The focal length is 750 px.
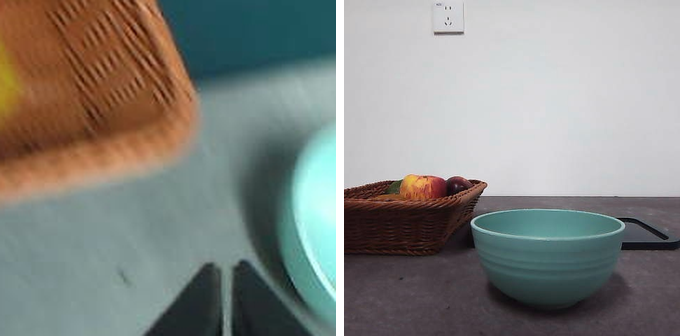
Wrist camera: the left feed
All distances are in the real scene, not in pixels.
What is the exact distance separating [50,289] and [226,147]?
135 millimetres

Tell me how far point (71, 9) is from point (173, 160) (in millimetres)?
101

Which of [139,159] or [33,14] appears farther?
[33,14]

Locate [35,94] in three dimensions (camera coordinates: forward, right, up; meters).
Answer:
(0.399, -0.070, 0.039)

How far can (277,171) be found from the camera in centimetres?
45.0

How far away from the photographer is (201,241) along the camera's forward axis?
0.411m

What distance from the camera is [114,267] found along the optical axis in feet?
1.261

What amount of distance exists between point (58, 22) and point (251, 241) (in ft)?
0.535

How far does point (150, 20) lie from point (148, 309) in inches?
5.69

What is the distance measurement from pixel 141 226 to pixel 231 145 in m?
0.081

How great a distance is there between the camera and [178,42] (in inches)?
17.93

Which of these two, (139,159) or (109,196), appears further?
(109,196)

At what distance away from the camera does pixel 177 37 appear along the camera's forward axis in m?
0.457

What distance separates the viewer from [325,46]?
0.502 m

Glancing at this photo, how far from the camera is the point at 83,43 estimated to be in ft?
1.324

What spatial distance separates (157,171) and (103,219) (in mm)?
43

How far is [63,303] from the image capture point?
0.368 m

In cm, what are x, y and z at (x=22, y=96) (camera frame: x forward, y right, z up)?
(39.5, -7.6, 3.8)

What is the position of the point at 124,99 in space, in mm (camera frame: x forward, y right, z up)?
(386, -22, 35)

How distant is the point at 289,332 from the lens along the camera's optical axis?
0.097m
